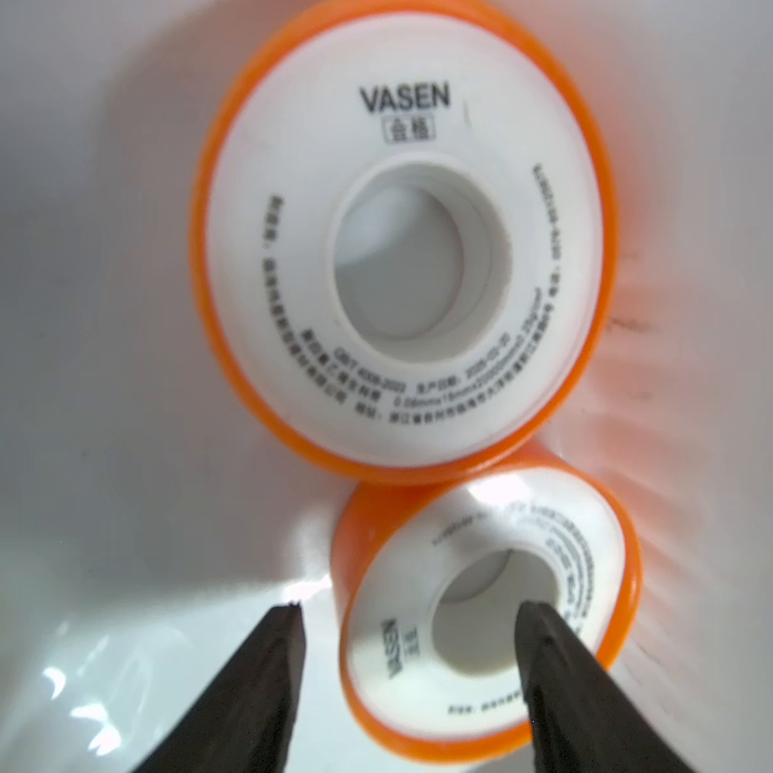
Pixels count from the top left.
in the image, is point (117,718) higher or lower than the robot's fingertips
lower
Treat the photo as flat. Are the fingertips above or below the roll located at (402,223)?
below
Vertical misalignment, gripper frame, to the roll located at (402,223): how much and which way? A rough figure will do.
up: 0.08 m
